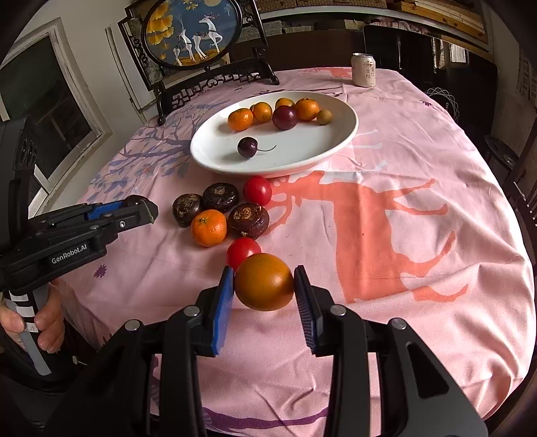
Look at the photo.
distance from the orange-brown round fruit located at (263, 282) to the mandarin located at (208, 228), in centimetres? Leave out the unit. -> 10.1
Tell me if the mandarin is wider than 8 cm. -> no
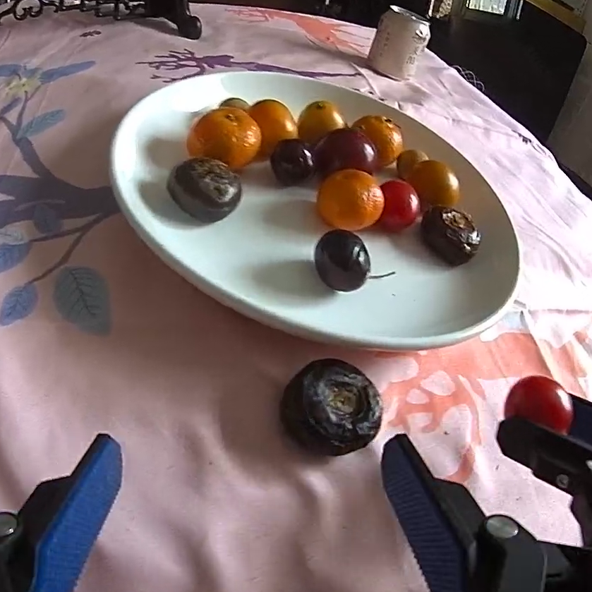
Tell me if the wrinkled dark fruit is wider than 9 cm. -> no
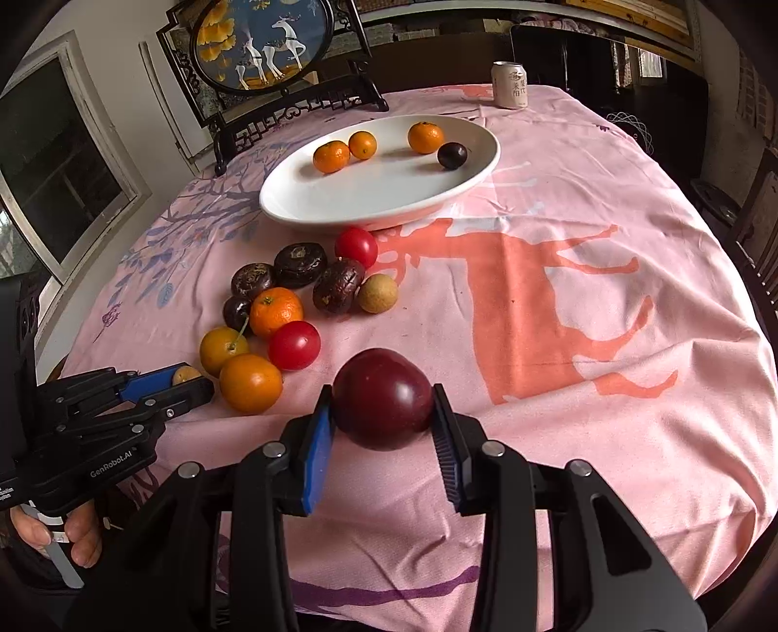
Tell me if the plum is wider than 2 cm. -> yes
